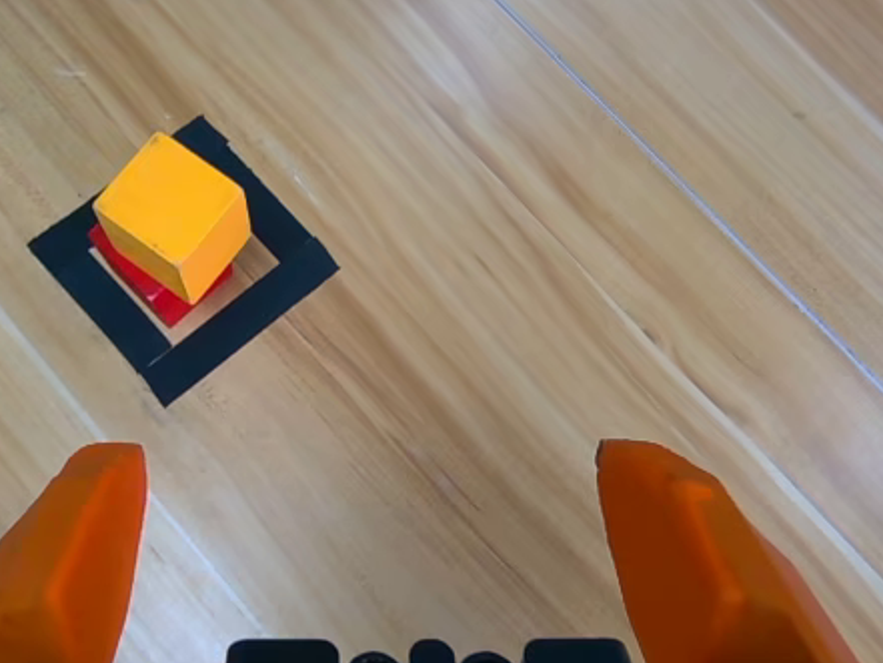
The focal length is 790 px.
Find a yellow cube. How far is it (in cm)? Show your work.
Pixel: (171, 213)
Edges: (120, 172), (231, 261)
Size in pixels = √((231 − 120)² + (261 − 172)²) = 142 px
True size ≈ 5.3 cm
Distance = focal length × true size ÷ size in pixels = 790 × 5.3 ÷ 142 = 29.5 cm
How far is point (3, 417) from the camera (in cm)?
34.6
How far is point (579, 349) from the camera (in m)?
0.360
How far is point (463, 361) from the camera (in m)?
0.358
